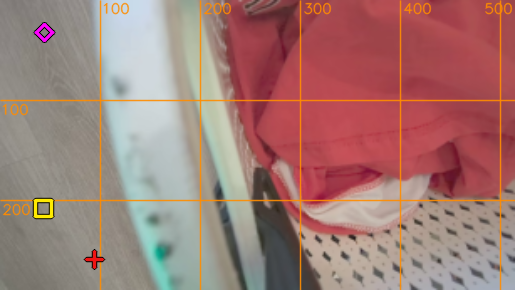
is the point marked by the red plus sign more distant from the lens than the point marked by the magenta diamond yes
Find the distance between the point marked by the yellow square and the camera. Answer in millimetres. The point marked by the yellow square appears at a camera distance of 386 millimetres.
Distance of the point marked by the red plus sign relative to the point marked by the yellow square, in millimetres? The point marked by the yellow square and the point marked by the red plus sign sit about 116 millimetres from each other.
